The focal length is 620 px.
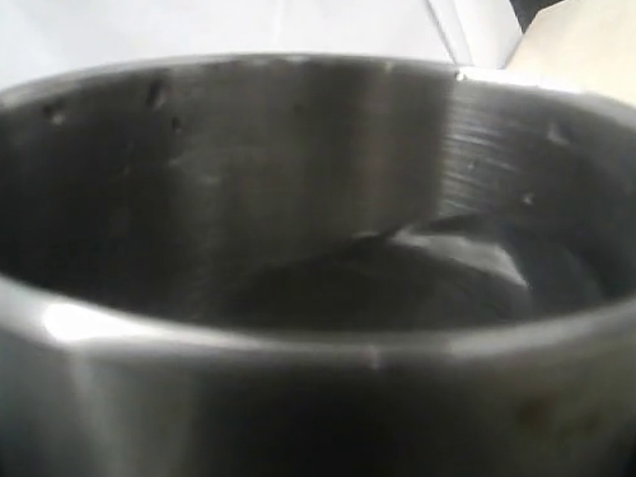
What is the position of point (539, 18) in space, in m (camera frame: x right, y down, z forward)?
(0.330, -0.327, 0.929)

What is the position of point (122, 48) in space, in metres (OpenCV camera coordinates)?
(-0.142, -0.138, 0.450)

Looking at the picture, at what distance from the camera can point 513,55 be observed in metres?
0.868

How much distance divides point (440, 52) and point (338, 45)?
19.3 cm

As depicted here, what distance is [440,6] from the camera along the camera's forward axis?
77.1 centimetres

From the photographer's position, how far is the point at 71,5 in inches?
16.76

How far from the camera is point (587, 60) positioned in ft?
2.317

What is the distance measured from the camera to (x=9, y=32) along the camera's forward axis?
1.289ft

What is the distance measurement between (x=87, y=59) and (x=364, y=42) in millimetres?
324

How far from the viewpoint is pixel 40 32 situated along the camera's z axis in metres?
0.407

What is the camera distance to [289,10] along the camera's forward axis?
1.906 ft

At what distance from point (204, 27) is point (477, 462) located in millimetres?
499

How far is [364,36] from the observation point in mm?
662

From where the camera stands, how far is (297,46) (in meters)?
0.585

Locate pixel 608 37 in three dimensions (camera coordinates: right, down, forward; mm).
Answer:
(334, -232, 723)

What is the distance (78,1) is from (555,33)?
0.641 m
